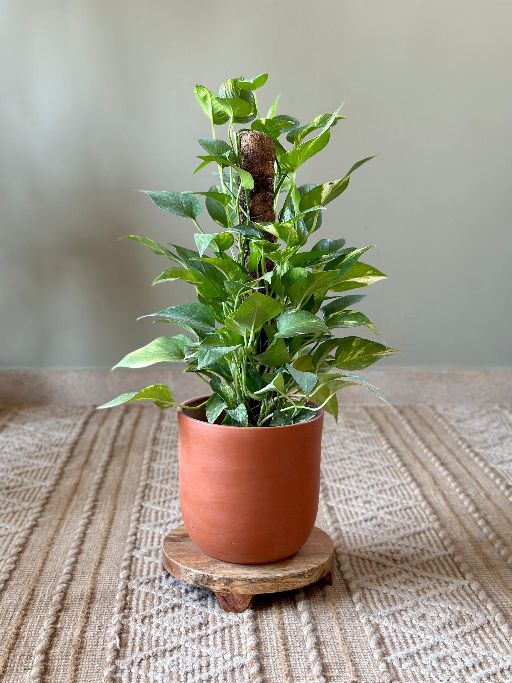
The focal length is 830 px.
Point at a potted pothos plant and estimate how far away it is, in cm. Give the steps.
Location: (256, 330)
Opposite edges: (250, 562), (263, 74)
Size in the image = sqrt((263 - 250)**2 + (562 - 74)**2) = 488 px
Actual size ~ 69.2 cm
Distance = focal length * actual size / size in the image = 830 * 69.2 / 488 = 117.7 cm
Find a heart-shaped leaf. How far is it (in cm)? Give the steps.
Location: (157, 352)
Opposite edges: (112, 368), (191, 341)
Size in the image = sqrt((191 - 112)**2 + (368 - 341)**2) = 83 px
Actual size ~ 12.0 cm
Distance = focal length * actual size / size in the image = 830 * 12.0 / 83 = 120.0 cm
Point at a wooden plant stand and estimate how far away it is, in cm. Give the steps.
Location: (248, 575)
Opposite edges: (164, 567), (331, 569)
Size in the image = sqrt((331 - 164)**2 + (569 - 567)**2) = 167 px
Actual size ~ 23.8 cm
Distance = focal length * actual size / size in the image = 830 * 23.8 / 167 = 118.3 cm
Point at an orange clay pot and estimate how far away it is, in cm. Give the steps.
Location: (248, 485)
Opposite edges: (177, 410), (302, 546)
Size in the image = sqrt((302 - 177)**2 + (546 - 410)**2) = 185 px
Actual size ~ 25.9 cm
Distance = focal length * actual size / size in the image = 830 * 25.9 / 185 = 116.2 cm
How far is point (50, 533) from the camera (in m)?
1.405
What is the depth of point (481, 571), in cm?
130.5
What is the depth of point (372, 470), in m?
1.689
